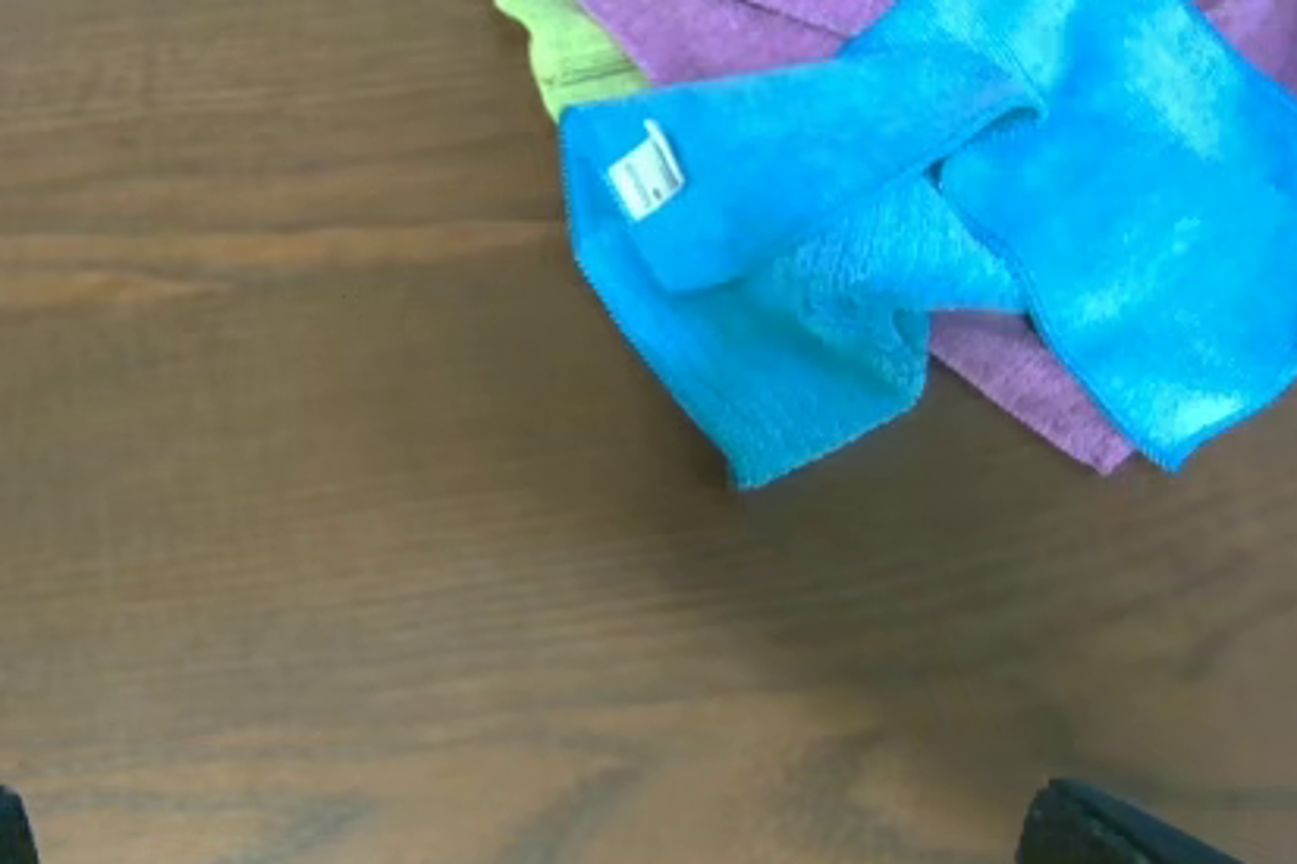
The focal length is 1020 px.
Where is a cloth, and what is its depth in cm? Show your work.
Location: (1041, 155)
Opposite edges: (666, 383), (1291, 96)
Size in the image = √((1291 − 666)² + (383 − 96)²) = 688 px
Real size ≈ 24.7 cm
Distance = focal length × real size / size in the image = 1020 × 24.7 / 688 = 36.6 cm
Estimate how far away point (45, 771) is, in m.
0.302
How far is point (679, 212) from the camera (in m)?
0.339
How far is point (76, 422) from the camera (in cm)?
34.0
